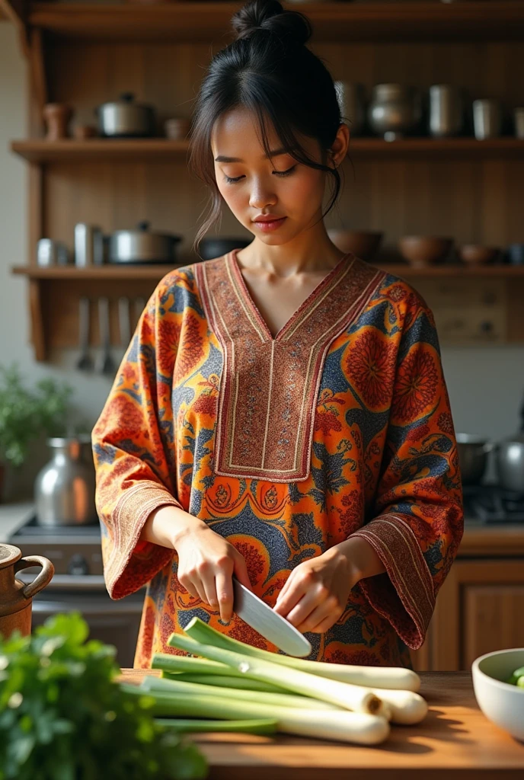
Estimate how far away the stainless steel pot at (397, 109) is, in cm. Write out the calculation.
Edge pixels: (389, 83), (389, 141)
Actual size ≈ 17.8 cm
Apparent size = 141 - 83 = 58 px
Focal length ≈ 890 px
Distance from the camera = focal length · actual size / apparent size = 890 · 17.8 / 58 = 273.1 cm
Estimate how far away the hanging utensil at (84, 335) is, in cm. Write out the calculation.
Edge pixels: (84, 298), (84, 372)
Actual size ≈ 24.5 cm
Apparent size = 372 - 298 = 74 px
Distance from the camera = focal length · actual size / apparent size = 890 · 24.5 / 74 = 294.7 cm
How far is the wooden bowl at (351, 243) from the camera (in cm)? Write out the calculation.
Edge pixels: (327, 233), (382, 239)
Actual size ≈ 17.0 cm
Apparent size = √((382 - 327)² + (239 - 233)²) = 55 px
Distance from the camera = focal length · actual size / apparent size = 890 · 17.0 / 55 = 275.1 cm
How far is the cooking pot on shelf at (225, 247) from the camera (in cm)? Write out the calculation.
Edge pixels: (197, 247), (249, 243)
Actual size ≈ 15.6 cm
Apparent size = √((249 - 197)² + (247 - 243)²) = 52 px
Distance from the camera = focal length · actual size / apparent size = 890 · 15.6 / 52 = 267.0 cm
